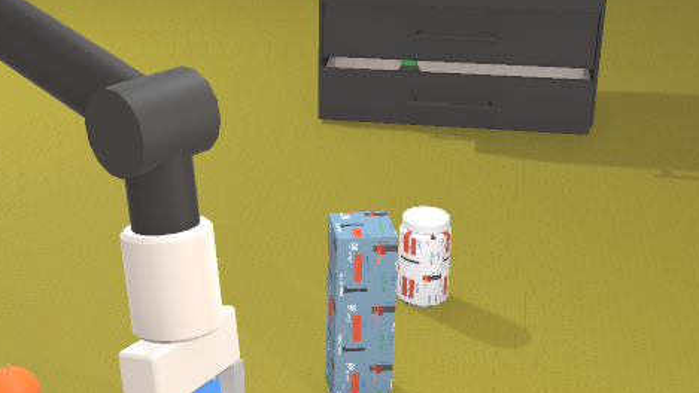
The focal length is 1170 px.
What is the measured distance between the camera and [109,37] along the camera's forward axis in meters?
2.781

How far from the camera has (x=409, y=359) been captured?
145.7 centimetres

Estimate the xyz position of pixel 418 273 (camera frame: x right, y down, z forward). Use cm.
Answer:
(8.9, 10.1, 155.5)

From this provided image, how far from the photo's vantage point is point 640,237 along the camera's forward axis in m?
1.802

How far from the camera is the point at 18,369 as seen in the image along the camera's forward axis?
4.230 ft

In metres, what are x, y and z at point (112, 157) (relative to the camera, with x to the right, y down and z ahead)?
(-0.150, -0.025, 0.728)

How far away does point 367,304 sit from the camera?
4.278 feet

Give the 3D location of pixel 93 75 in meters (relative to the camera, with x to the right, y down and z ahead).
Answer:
(-0.165, -0.079, 0.742)

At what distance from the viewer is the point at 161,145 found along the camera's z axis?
71.5cm

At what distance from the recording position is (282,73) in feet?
8.309

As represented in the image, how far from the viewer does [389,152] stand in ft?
6.913

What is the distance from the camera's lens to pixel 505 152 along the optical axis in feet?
6.948
